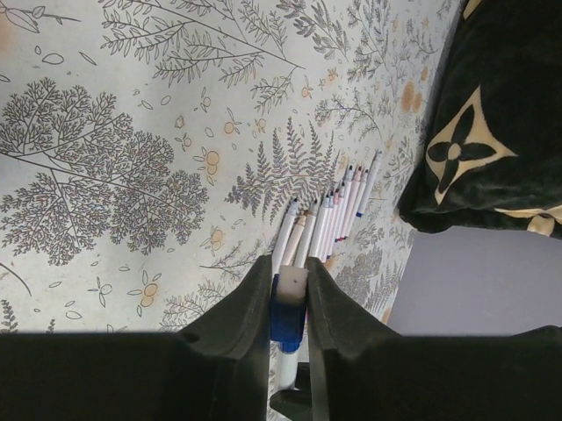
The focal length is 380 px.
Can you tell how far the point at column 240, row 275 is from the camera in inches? 12.6 inches
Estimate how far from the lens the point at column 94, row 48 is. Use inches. 7.2 inches
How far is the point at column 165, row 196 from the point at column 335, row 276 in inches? 11.4 inches
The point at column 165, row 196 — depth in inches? 9.4 inches
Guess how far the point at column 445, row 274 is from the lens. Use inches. 28.6 inches
